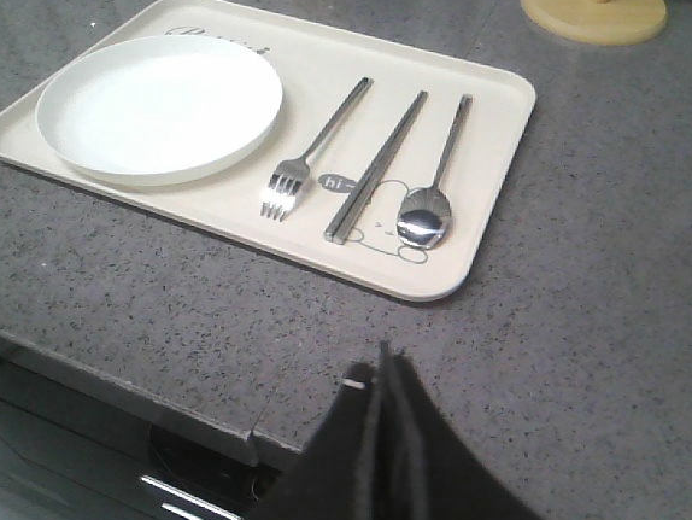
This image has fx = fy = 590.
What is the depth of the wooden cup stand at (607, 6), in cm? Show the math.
Real size ≈ 14.5 cm
Edge pixels: (522, 6), (666, 6)
Size in pixels = 666 − 522 = 144 px
Distance from the camera = focal length × real size ÷ size in pixels = 590 × 14.5 ÷ 144 = 59.4 cm
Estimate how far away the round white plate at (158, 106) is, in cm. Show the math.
Real size ≈ 18.2 cm
Edge pixels: (36, 110), (279, 110)
Size in pixels = 279 − 36 = 243 px
Distance from the camera = focal length × real size ÷ size in pixels = 590 × 18.2 ÷ 243 = 44.2 cm
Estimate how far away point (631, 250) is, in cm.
40.6
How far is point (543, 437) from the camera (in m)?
0.316
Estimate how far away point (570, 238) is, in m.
0.412
